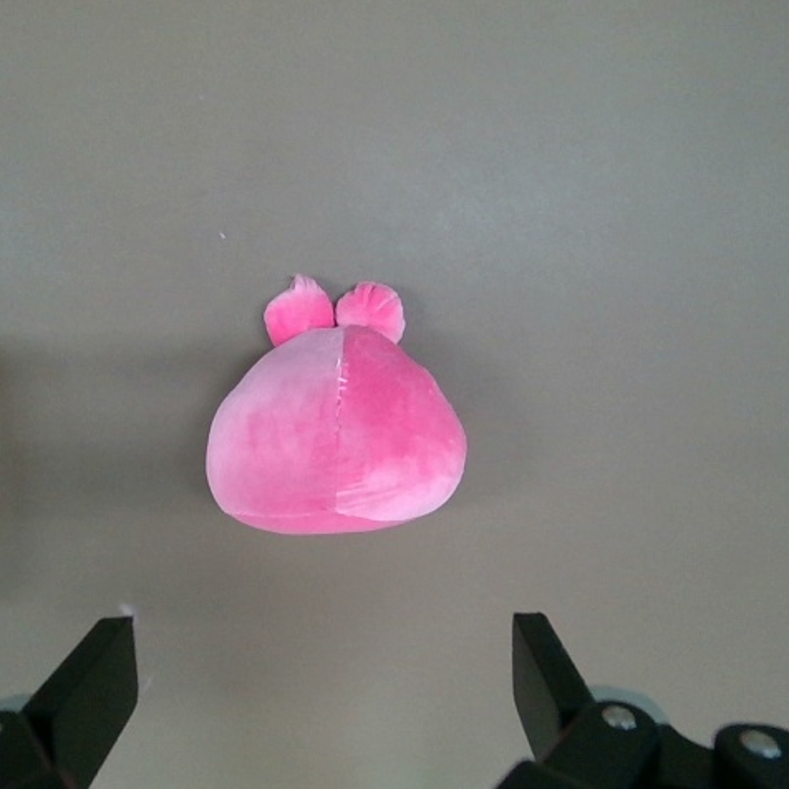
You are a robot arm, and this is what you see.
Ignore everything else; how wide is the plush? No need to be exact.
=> 17 cm
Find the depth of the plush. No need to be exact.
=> 42 cm
